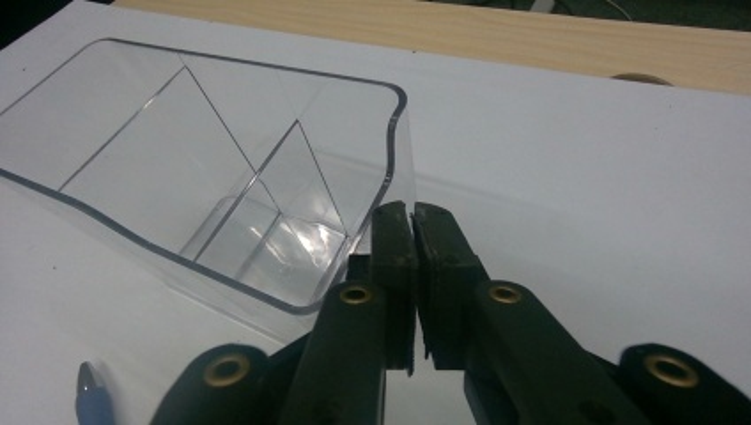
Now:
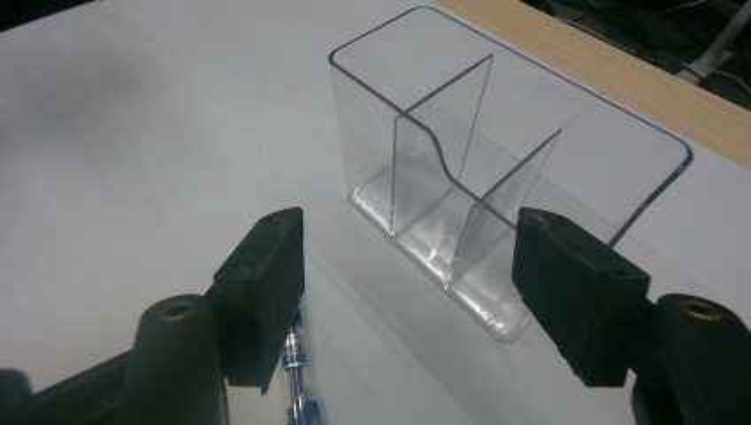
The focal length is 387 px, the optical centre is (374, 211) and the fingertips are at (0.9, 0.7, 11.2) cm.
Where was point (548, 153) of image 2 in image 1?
[304, 137]
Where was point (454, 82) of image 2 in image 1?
[134, 118]
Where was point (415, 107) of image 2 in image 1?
[71, 178]
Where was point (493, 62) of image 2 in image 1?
[193, 71]
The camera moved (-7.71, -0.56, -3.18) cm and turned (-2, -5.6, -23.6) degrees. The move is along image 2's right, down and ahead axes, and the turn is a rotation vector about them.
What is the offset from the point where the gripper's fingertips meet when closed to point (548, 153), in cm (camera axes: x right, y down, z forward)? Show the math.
Match in image 1: (304, 137)
Lens distortion: small
Without the rotation = (304, 137) rotated by (2, 5.6, 23.6) degrees = (379, 110)
Shift in x = 379 - 548 = -169 px
Pixels from centre = 379 - 374 = 5 px
Depth = (focal length × move right - pixels from centre × move ahead) / shift = (387 × (-7.71) - 5 × (-3.18)) / (-169) = (-2983.77 - (-15.9)) / (-169) = -2967.87 / (-169) = 17.6 cm
Right of the camera = (x - centre x) × depth / focal length = (548 - 374) × 17.6 / 387 = 7.9 cm
Down from the camera = (y - centre y) × depth / focal length = (153 - 211) × 17.6 / 387 = -2.6 cm
From the fingertips = (right, down, depth) - fingertips = (7.9, -2.6, 17.6) - (0.9, 0.7, 11.2) = (7.0, -3.3, 6.4) cm
Is that point where the fingertips would close? no
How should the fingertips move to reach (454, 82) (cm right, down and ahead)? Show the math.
Match in image 1: (134, 118)
Lens distortion: small
Without the rotation = (134, 118) rotated by (2, 5.6, 23.6) degrees = (237, 31)
Shift in x = 237 - 454 = -217 px
Pixels from centre = 237 - 374 = -137 px
Depth = (focal length × move right - pixels from centre × move ahead) / shift = (387 × (-7.71) - (-137) × (-3.18)) / (-217) = (-2983.77 - 435.66) / (-217) = -3419.43 / (-217) = 15.8 cm
Right of the camera = (x - centre x) × depth / focal length = (454 - 374) × 15.8 / 387 = 3.3 cm
Down from the camera = (y - centre y) × depth / focal length = (82 - 211) × 15.8 / 387 = -5.3 cm
From the fingertips = (right, down, depth) - fingertips = (3.3, -5.3, 15.8) - (0.9, 0.7, 11.2) = (2.4, -6.0, 4.6) cm
Is that point where the fingertips would close? no
